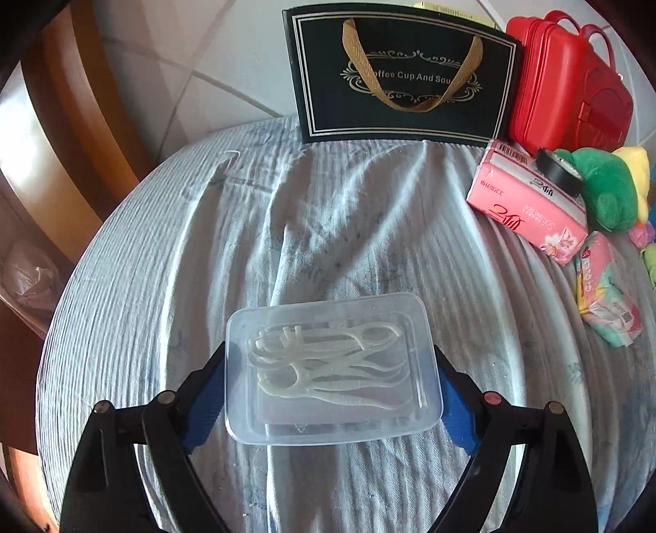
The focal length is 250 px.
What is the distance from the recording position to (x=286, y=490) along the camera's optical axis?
0.100 m

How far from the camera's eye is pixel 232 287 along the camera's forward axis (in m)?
0.176

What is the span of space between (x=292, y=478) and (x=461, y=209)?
0.235 meters

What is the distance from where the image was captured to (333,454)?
0.112 metres

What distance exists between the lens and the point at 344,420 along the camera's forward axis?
0.086m

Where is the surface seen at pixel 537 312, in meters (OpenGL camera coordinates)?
(0.155, -0.025, -0.138)

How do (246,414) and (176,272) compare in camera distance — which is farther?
(176,272)

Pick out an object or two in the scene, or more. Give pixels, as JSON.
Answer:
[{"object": "clear plastic box", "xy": [334, 426]}]

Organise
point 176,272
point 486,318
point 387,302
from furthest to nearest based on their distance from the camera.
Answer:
1. point 176,272
2. point 486,318
3. point 387,302

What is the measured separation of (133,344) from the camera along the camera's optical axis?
15.6 cm

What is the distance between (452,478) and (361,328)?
106 mm

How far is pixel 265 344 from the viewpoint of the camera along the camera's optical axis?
0.331 ft

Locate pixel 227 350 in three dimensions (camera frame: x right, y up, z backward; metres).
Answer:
(-0.043, -0.031, -0.099)

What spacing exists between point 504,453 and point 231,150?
1.263 feet

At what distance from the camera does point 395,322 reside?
10.5 centimetres

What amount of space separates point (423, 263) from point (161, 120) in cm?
50.8

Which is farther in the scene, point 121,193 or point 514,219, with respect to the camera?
point 121,193

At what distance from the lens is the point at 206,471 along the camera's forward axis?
4.14 inches
